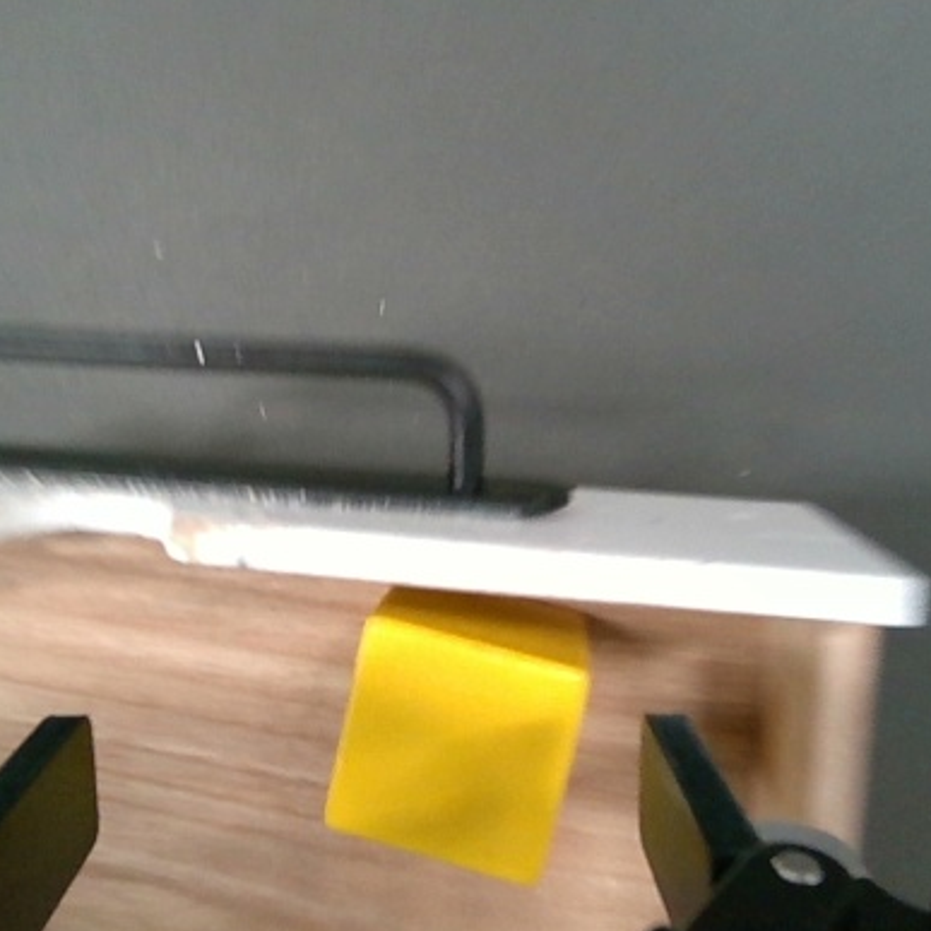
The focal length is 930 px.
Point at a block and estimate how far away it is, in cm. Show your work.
Position in the image: (458, 730)
Edges: (348, 705), (576, 753)
Span in pixels = √((576 − 348)² + (753 − 705)²) = 233 px
Physical span ≈ 4.9 cm
Depth = focal length × physical span / span in pixels = 930 × 4.9 / 233 = 19.6 cm
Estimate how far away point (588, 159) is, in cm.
34.1
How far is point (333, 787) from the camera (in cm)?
19.9
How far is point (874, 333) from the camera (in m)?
0.334
